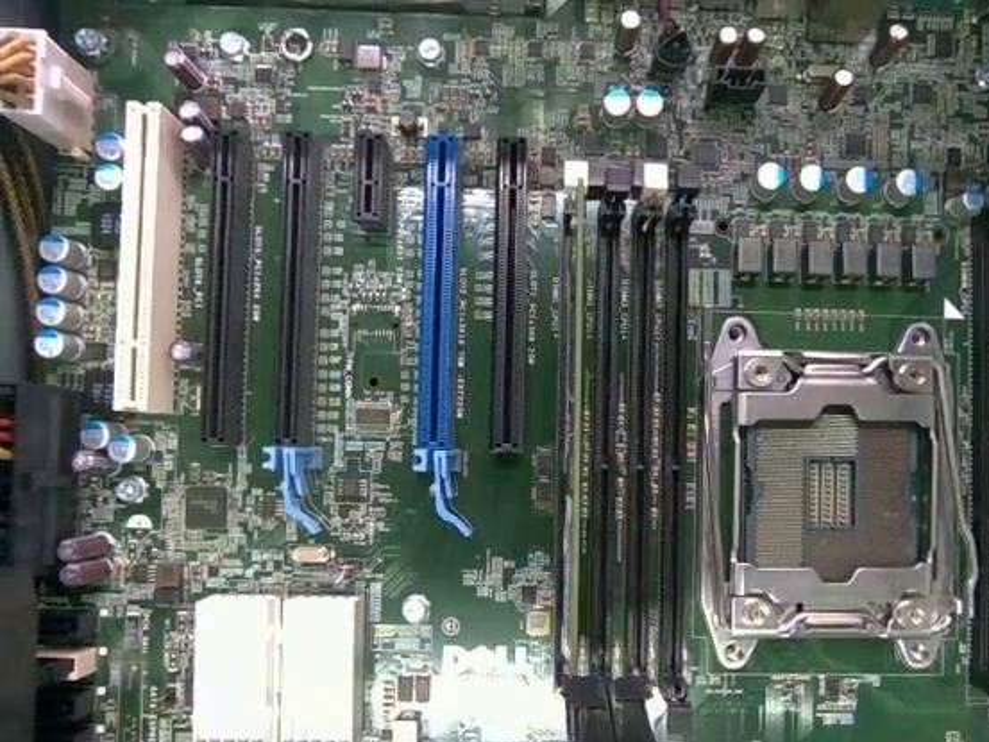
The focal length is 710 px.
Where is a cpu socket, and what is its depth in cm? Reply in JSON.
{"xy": [836, 528], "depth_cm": 20.7}
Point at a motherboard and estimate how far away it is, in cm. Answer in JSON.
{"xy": [526, 347], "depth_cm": 20.8}
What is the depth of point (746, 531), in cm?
20.6
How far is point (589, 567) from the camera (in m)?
0.205
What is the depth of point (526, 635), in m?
0.205
